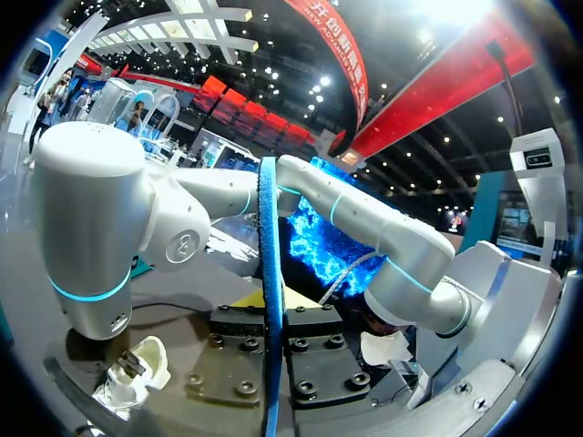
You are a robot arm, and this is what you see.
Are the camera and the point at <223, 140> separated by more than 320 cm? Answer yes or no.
Yes.
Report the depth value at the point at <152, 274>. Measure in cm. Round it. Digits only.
57
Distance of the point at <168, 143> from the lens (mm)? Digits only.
4848
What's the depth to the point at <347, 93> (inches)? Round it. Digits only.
158
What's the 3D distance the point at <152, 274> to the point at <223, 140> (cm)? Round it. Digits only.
653
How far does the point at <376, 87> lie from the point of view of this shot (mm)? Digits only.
3726
